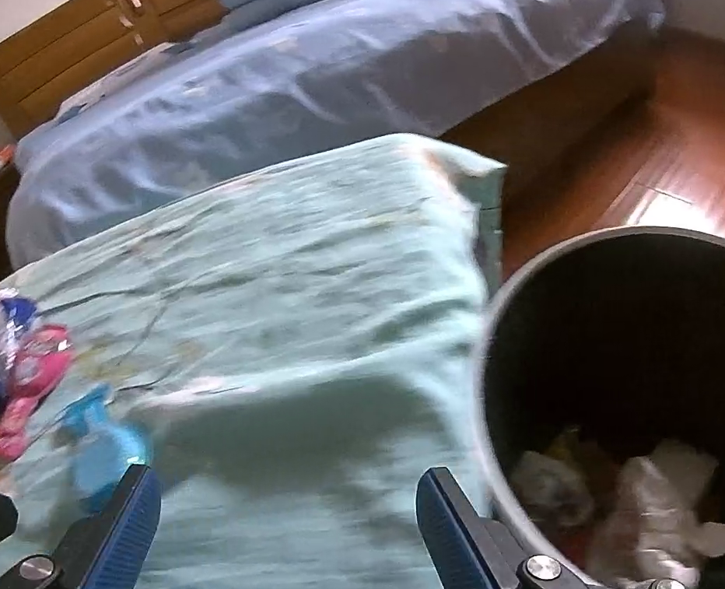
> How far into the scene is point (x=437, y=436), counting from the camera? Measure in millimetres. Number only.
154
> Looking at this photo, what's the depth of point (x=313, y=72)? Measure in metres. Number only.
0.609
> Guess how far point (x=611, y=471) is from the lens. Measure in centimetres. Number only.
27.2
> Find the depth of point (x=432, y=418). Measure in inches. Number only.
6.3
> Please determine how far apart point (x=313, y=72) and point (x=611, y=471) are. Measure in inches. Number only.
22.8
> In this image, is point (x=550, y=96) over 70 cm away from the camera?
yes
